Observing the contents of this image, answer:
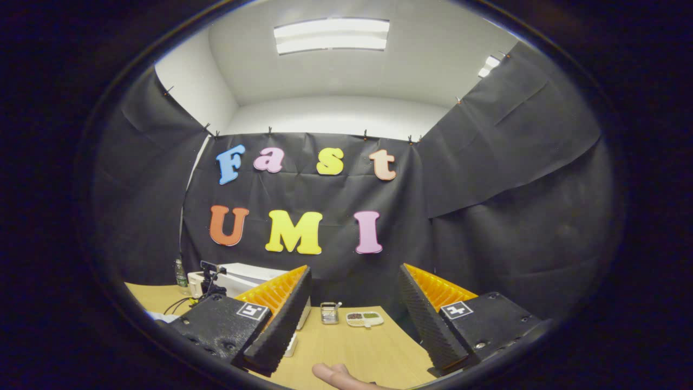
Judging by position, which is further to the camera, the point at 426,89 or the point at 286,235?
the point at 426,89

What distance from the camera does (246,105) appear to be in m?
2.086

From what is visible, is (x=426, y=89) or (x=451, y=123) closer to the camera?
(x=451, y=123)

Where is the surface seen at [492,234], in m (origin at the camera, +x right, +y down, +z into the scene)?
(0.666, 0.189, 0.572)

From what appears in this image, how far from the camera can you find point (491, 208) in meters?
0.608

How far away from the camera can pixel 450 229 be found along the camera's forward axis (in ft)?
2.899

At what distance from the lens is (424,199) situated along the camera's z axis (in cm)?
115.2

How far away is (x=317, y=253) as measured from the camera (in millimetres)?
1012

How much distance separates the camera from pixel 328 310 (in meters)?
0.689

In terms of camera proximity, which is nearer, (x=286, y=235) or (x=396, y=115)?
(x=286, y=235)

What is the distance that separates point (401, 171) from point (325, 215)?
0.665m

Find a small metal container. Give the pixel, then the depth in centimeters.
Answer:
(328, 312), 67.1 centimeters

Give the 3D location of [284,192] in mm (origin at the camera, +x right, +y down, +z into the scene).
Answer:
(-433, -42, 1123)

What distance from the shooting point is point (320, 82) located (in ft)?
6.266

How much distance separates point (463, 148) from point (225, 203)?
5.297 ft

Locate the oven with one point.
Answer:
(243, 273)

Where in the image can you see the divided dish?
(365, 318)

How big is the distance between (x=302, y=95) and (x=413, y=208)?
94.06 inches

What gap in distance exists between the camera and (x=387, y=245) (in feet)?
3.459

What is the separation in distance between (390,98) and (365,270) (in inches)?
103.40
